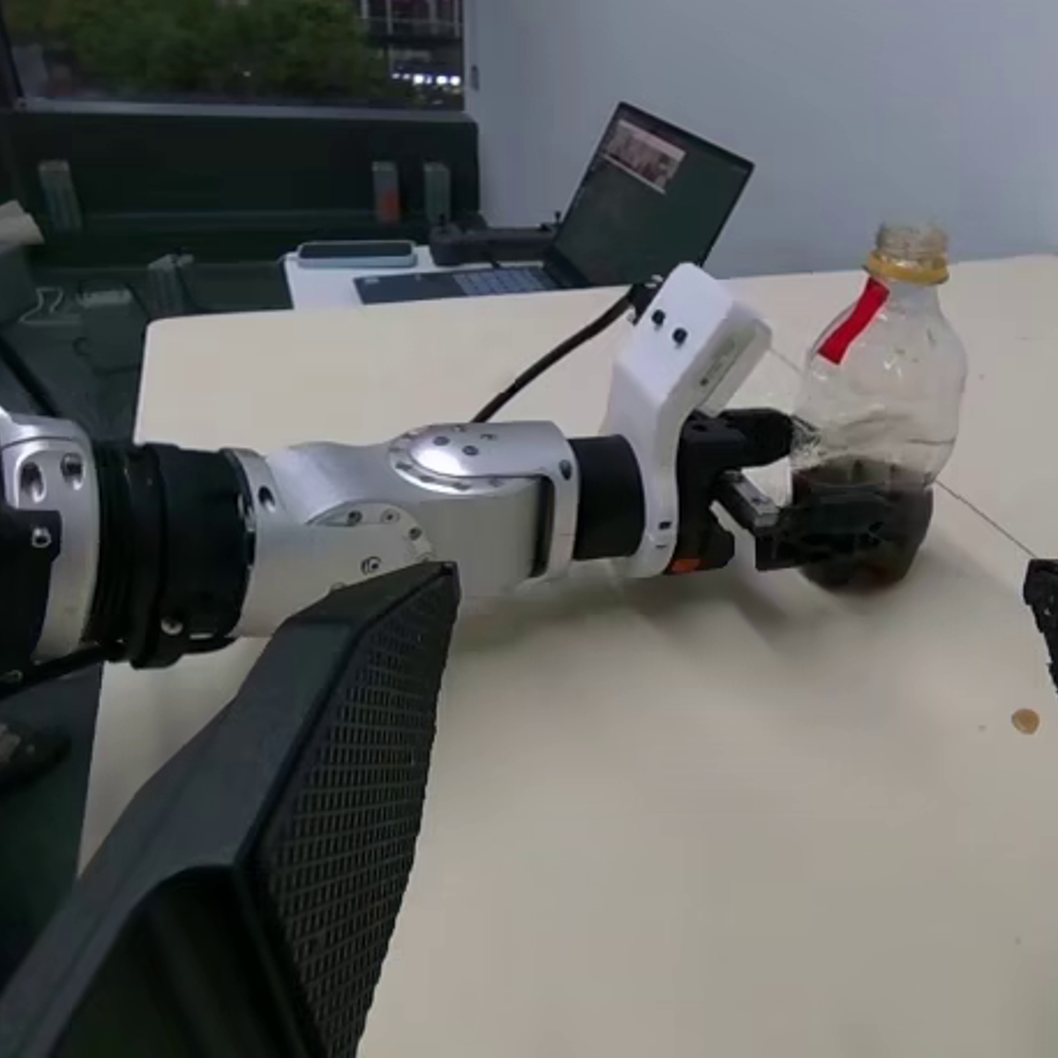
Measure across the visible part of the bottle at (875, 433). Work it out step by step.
Actual size ≈ 15.5 cm
Edges: (853, 589), (904, 228)
Size in the image = √((904 − 853)² + (589 − 228)²) = 365 px
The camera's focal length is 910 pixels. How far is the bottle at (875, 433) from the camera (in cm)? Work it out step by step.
Distance from the camera = focal length × actual size / size in the image = 910 × 15.5 / 365 = 38.6 cm
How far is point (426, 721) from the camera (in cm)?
9.2
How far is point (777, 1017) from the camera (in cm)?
23.9
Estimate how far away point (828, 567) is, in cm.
39.7
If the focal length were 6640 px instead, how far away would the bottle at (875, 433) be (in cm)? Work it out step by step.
Distance from the camera = focal length × actual size / size in the image = 6640 × 15.5 / 365 = 282.0 cm
